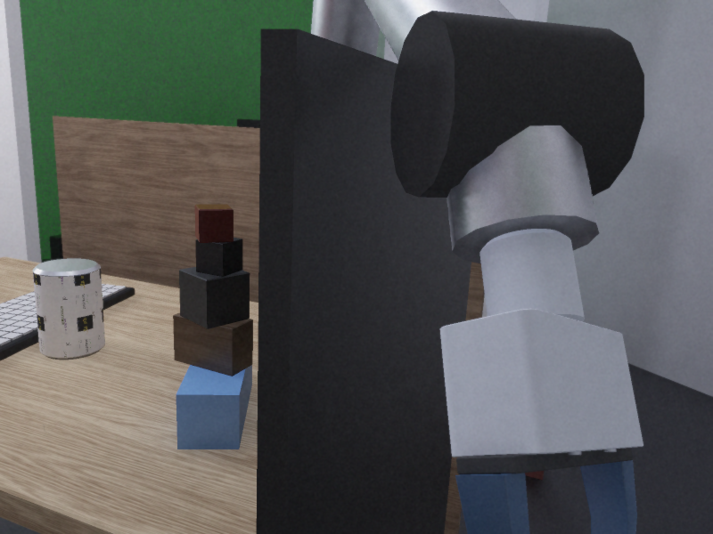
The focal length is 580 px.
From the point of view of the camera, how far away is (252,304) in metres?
0.94

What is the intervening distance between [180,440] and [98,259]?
861 mm

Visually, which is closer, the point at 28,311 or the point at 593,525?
the point at 593,525

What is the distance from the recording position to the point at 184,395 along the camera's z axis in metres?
0.51

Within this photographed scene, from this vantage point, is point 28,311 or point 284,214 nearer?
point 284,214

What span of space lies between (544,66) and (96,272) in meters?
0.61

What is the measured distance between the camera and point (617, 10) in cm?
250.9

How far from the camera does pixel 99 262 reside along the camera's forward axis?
1266mm

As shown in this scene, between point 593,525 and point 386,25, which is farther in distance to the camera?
point 386,25

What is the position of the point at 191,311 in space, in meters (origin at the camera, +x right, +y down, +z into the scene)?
(-0.157, 0.043, 0.552)

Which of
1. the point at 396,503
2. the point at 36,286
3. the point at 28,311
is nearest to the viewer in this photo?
the point at 396,503

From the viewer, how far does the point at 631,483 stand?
0.882 feet

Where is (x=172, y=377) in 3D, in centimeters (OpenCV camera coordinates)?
(-21.2, 12.8, 66.8)

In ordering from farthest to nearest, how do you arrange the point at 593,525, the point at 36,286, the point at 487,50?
the point at 36,286 → the point at 593,525 → the point at 487,50

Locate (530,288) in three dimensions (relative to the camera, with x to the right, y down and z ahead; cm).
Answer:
(7.3, 0.9, 24.5)

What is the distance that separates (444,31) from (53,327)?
0.61 m

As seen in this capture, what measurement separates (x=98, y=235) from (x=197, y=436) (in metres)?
0.86

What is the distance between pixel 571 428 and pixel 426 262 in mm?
370

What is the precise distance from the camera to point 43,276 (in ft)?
2.21

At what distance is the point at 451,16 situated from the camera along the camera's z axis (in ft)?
0.85

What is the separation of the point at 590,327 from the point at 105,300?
797 mm

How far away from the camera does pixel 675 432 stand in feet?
6.62

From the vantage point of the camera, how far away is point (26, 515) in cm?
45.6
